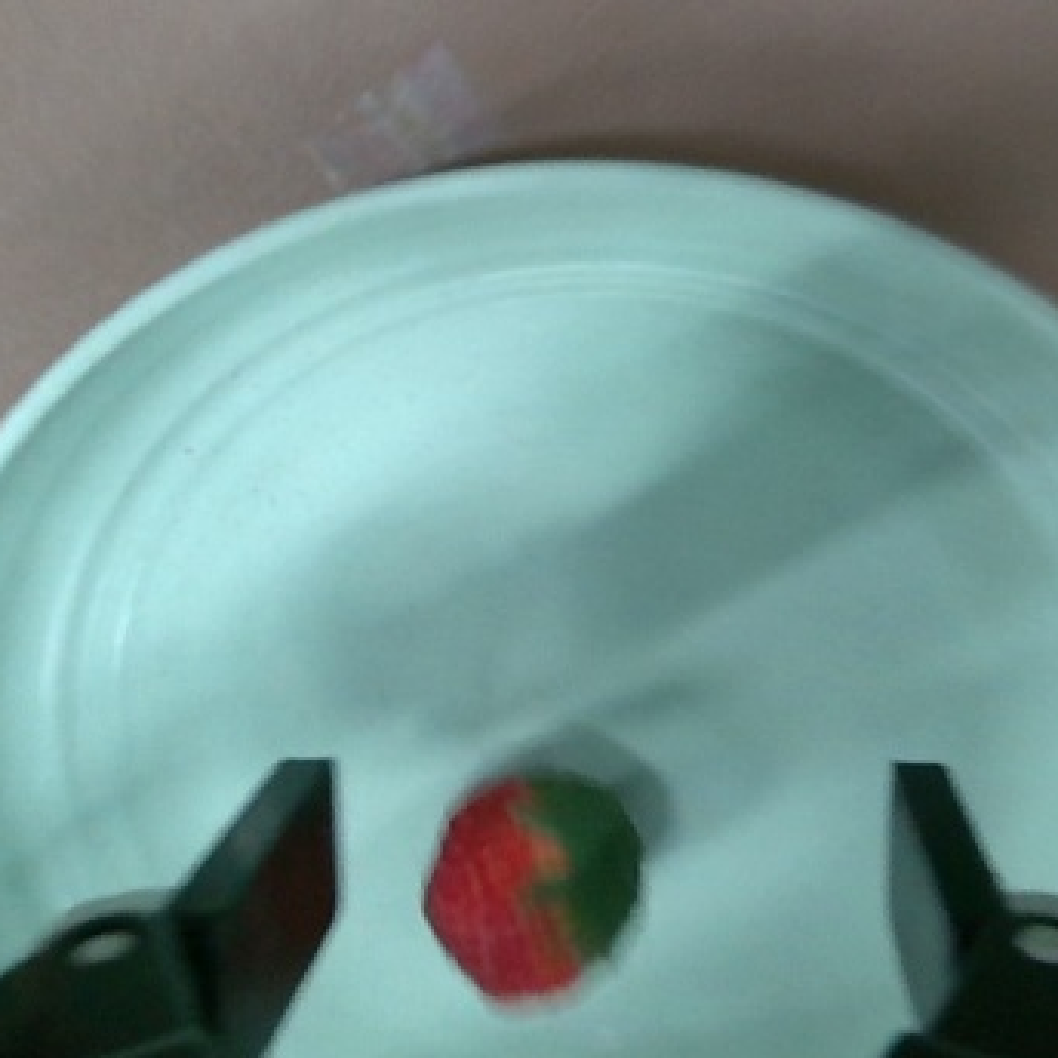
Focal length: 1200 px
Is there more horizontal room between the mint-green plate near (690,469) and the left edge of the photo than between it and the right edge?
yes
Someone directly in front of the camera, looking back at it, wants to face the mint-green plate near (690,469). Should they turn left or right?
left
